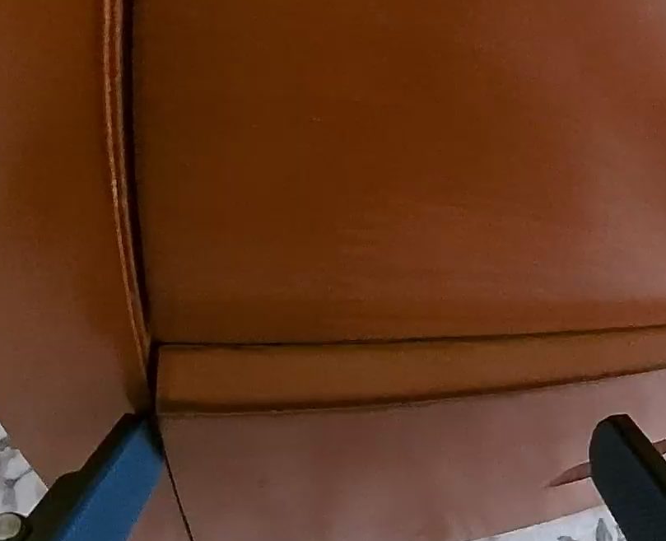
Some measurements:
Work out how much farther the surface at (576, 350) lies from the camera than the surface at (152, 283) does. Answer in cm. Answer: about 3.4 cm
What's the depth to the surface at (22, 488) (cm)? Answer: about 31.8 cm
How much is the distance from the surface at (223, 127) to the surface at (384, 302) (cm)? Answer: about 5.4 cm
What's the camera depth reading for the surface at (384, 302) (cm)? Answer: about 11.1 cm
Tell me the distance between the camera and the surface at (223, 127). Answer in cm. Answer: about 7.7 cm
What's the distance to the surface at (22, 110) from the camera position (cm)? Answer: about 6.8 cm
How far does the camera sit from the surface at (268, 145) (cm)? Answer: about 8.1 cm
